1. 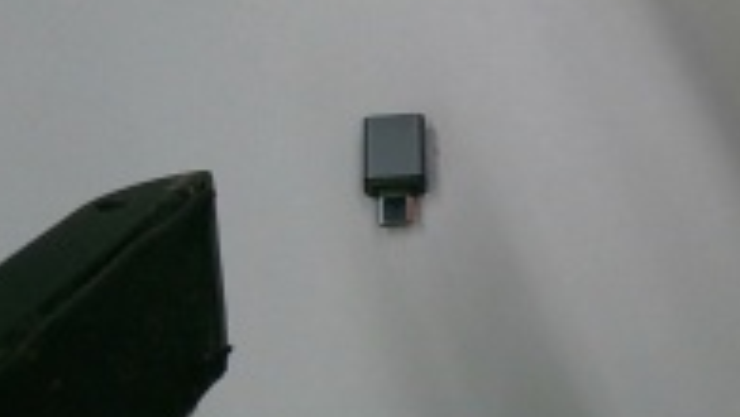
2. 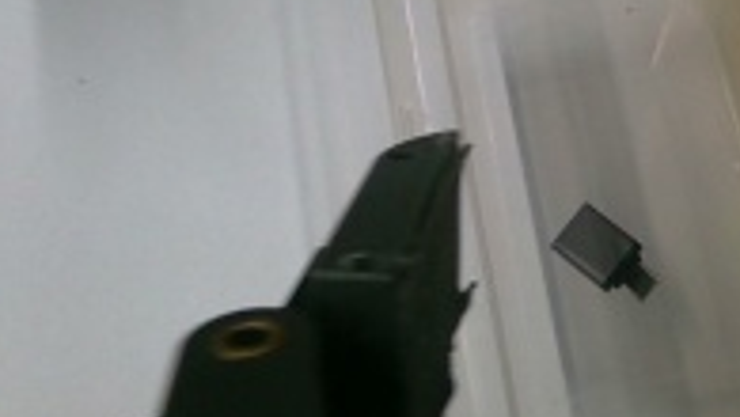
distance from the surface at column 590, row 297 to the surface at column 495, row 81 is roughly 7 centimeters
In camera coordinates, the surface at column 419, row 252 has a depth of 8 centimeters.
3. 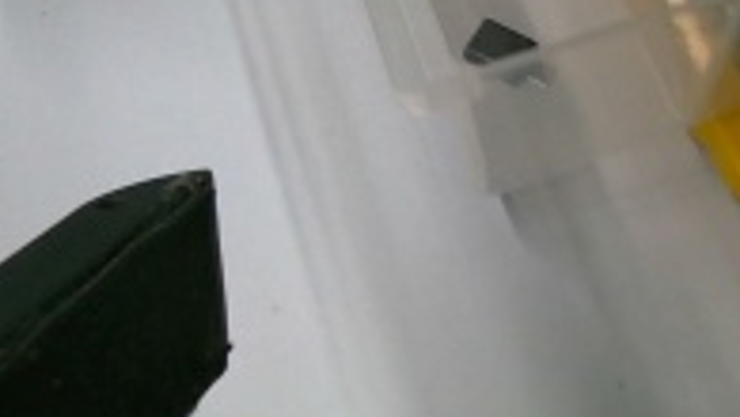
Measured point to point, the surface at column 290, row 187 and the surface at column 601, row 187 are 10 centimeters apart.
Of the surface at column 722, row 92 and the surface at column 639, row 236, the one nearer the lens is the surface at column 722, row 92.
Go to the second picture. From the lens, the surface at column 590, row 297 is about 22 centimeters away.
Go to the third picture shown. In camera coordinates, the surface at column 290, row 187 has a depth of 27 centimeters.
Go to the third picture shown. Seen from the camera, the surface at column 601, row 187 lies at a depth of 26 centimeters.
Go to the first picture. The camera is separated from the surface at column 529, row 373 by 18 centimeters.
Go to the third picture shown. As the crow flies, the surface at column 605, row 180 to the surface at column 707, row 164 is 4 centimeters.
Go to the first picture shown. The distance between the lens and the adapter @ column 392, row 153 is 19 centimeters.
